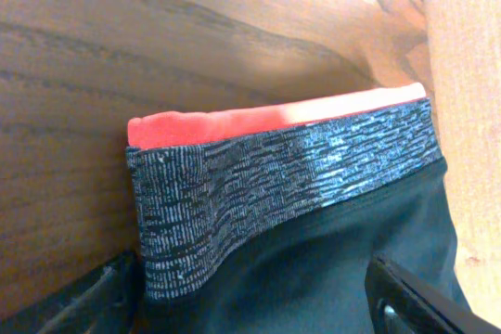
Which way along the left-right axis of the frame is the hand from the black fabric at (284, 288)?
Left.

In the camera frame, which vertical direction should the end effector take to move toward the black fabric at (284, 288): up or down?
Down.

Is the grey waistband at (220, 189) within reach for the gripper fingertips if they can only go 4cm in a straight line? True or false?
True.

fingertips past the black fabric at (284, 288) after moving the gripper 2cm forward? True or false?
True.

